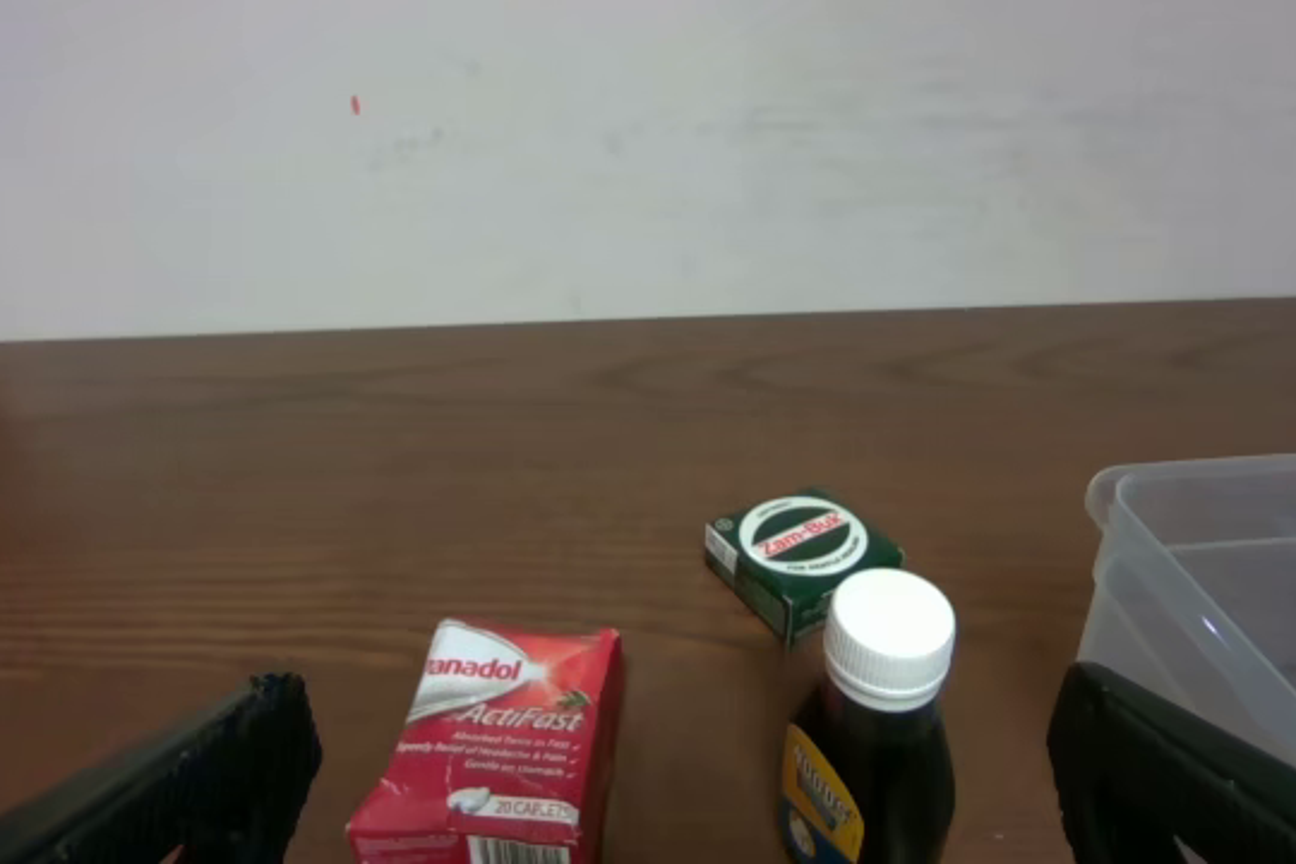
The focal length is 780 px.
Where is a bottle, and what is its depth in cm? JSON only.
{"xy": [867, 783], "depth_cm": 19.7}
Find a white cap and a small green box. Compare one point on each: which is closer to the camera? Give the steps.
White cap: at (889, 637), depth ≈ 18.1 cm
Small green box: at (793, 543), depth ≈ 34.3 cm
Depths: 18.1 < 34.3
Answer: white cap
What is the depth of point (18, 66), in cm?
55.1
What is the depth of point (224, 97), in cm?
55.7
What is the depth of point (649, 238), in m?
0.597
